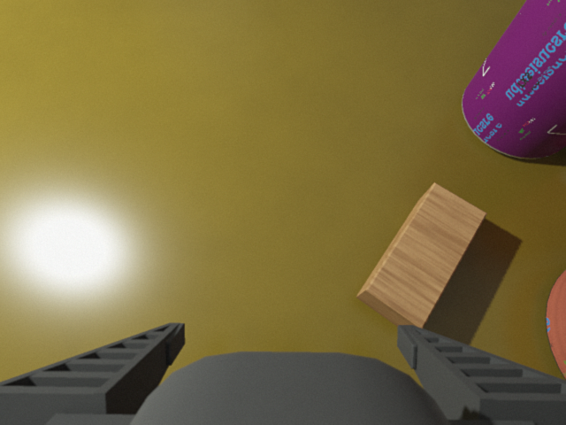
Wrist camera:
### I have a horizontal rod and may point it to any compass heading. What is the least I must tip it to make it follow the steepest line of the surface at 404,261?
0 degrees

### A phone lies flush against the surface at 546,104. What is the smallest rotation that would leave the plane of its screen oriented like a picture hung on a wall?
0 degrees

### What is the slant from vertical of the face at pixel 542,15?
0 degrees

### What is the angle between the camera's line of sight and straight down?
22 degrees

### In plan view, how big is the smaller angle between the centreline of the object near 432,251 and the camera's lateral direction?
54 degrees

